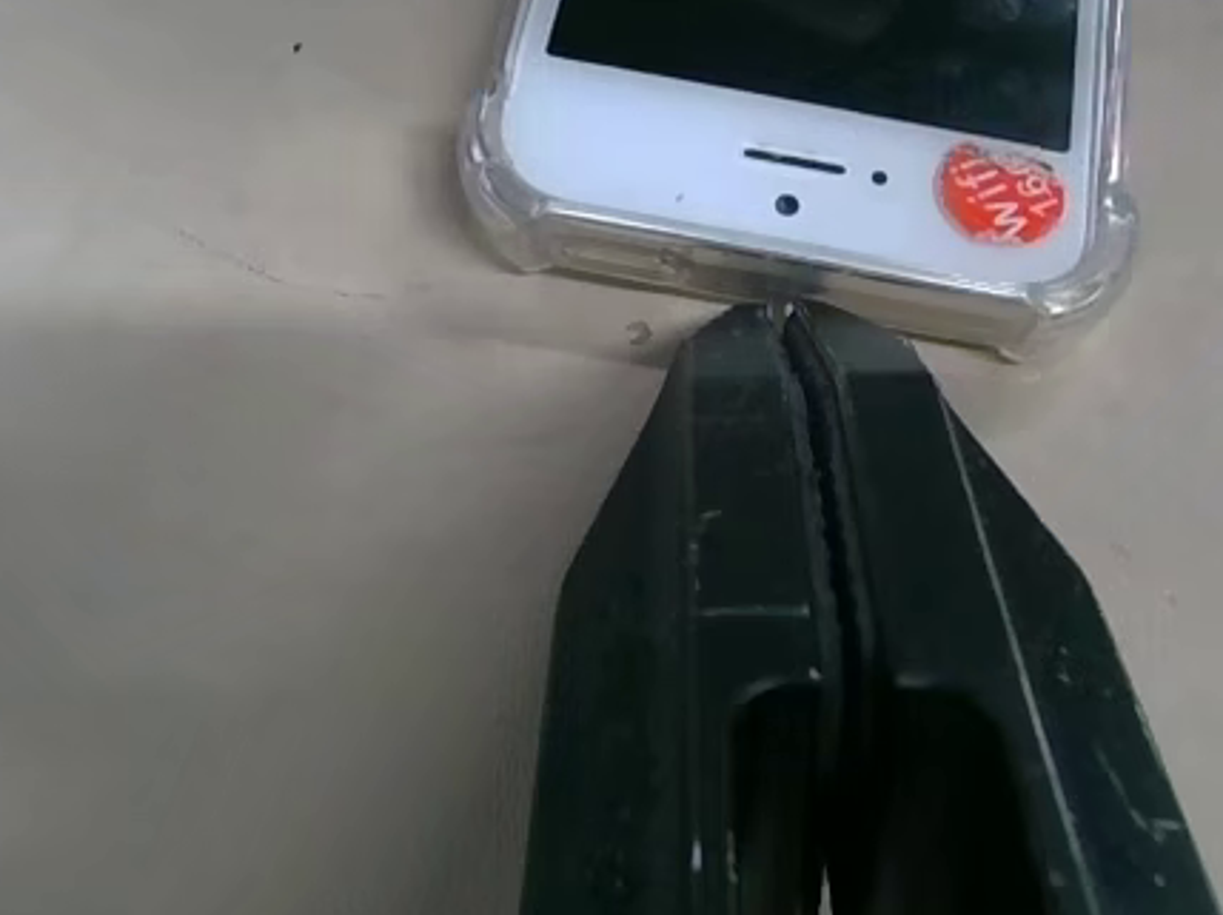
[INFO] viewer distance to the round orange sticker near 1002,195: 10.4 centimeters
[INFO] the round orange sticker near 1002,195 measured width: 1.2 centimeters
